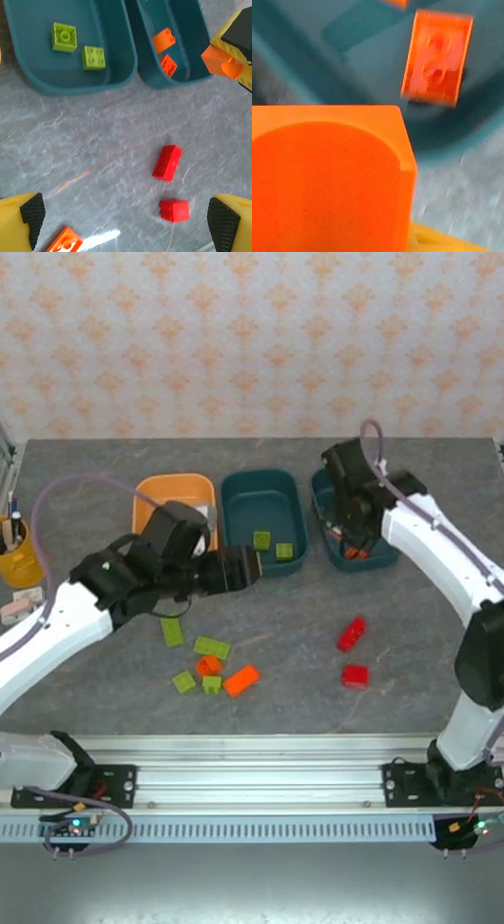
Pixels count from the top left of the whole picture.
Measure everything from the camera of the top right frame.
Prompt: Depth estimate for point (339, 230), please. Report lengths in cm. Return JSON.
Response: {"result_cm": 6.4}

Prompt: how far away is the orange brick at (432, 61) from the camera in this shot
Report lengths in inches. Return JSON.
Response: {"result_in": 8.7}

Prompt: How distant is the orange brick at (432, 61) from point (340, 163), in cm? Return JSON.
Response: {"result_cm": 17.0}

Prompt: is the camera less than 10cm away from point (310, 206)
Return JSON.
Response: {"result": true}

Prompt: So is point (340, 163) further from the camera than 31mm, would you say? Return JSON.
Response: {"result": true}

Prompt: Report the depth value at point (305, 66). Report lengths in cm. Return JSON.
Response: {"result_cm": 22.2}

